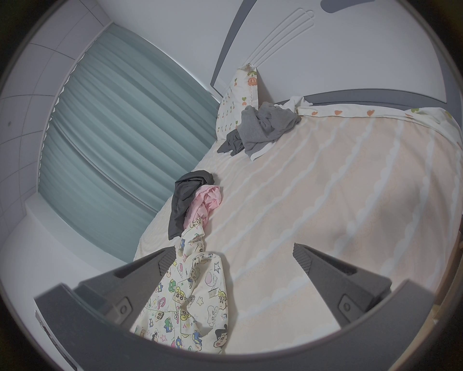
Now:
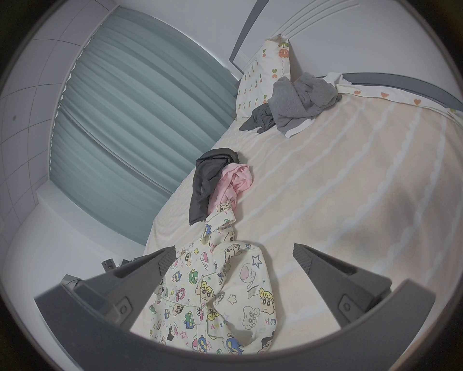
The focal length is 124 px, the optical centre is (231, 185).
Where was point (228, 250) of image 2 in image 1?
[195, 258]
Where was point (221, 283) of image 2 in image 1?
[191, 288]
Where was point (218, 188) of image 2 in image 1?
[191, 207]
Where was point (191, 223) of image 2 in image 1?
[170, 238]
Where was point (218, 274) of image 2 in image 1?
[188, 279]
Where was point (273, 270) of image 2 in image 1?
[229, 274]
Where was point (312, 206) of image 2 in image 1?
[260, 220]
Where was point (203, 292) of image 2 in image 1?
[177, 296]
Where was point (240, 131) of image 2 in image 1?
[218, 153]
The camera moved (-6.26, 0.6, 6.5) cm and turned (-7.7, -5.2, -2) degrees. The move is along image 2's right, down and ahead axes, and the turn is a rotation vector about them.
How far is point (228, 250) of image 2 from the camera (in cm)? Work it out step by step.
In image 1: (195, 258)
Lens distortion: too large to triangulate
Estimated depth ≈ 24.0 cm
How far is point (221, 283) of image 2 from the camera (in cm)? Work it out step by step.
In image 1: (191, 288)
Lens distortion: too large to triangulate
Estimated depth ≈ 22.5 cm
